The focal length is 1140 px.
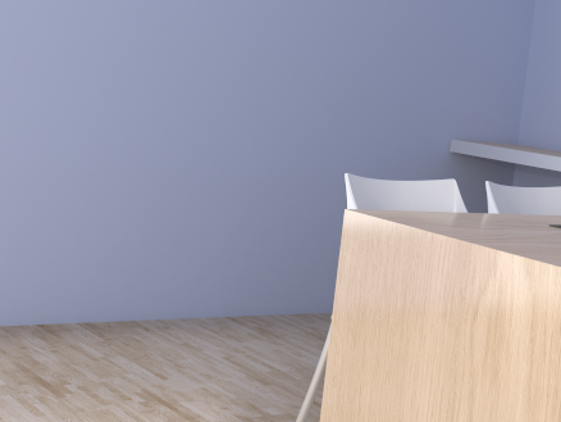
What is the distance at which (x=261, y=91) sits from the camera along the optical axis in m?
4.88

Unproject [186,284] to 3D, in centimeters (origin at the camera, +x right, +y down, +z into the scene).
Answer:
(-39, 30, 484)

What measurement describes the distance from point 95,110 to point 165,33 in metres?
0.42

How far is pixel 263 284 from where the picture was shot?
504 cm

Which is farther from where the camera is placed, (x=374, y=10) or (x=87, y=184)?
(x=374, y=10)

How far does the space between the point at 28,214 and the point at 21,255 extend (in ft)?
0.51

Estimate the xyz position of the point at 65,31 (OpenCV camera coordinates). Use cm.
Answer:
(-81, -68, 437)

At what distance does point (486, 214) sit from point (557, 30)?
252 cm

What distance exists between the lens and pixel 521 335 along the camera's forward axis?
2.52 m

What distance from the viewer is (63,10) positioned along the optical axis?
4352 millimetres

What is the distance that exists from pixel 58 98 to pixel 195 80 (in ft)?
1.91

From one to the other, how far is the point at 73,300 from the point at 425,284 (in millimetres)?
2132

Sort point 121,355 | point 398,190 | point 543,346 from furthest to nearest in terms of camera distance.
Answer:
point 121,355 > point 398,190 > point 543,346

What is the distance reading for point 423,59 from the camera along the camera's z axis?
5.33m

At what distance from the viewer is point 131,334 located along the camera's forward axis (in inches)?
177

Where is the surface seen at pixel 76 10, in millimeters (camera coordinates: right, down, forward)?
(-773, -762, 4380)

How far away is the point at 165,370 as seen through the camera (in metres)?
4.04

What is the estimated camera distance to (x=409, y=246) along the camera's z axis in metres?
2.85

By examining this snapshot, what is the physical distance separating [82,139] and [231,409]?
1365mm

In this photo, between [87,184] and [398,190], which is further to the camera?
[87,184]

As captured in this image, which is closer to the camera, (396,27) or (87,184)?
(87,184)

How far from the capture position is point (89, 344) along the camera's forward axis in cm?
429

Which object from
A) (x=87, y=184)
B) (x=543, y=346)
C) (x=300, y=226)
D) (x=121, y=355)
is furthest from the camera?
(x=300, y=226)
